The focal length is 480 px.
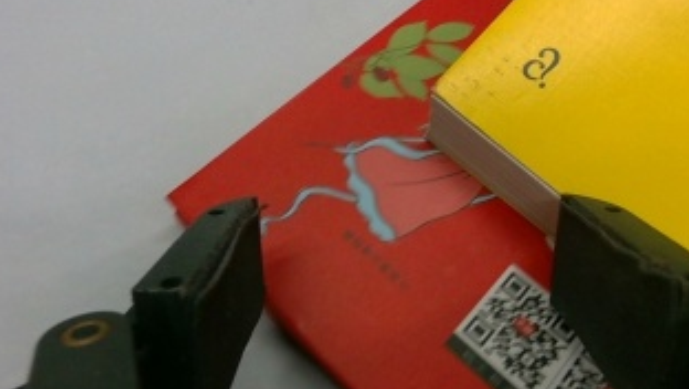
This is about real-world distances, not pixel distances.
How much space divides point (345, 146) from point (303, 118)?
15 mm

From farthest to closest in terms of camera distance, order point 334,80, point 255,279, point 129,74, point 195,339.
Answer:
point 129,74 > point 334,80 > point 255,279 > point 195,339

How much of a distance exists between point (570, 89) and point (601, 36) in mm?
16

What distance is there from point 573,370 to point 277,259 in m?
0.068

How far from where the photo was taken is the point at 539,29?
11.1 centimetres

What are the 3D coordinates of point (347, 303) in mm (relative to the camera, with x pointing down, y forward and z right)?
(24, 106, 1)

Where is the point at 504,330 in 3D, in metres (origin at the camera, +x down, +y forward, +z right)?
(0.029, 0.101, 0.035)

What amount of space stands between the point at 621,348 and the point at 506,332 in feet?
0.106

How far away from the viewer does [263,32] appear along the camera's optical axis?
0.162 metres

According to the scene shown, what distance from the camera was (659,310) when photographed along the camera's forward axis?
0.201 ft

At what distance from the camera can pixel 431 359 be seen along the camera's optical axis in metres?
0.099

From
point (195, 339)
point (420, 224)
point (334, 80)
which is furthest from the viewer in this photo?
point (334, 80)

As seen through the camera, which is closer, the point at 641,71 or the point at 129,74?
the point at 641,71

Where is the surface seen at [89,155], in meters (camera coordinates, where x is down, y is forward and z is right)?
(-0.011, 0.142, -0.073)

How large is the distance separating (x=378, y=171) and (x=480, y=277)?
3.6cm

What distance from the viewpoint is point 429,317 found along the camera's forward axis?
4.07 inches

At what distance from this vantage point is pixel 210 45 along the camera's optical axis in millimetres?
160

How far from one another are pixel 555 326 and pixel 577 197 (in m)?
0.032

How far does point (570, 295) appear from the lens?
84 millimetres

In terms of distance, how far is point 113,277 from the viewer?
124 mm

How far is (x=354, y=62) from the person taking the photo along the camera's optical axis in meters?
0.138

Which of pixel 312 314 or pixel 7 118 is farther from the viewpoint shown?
pixel 7 118

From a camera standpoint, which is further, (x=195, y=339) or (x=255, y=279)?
(x=255, y=279)
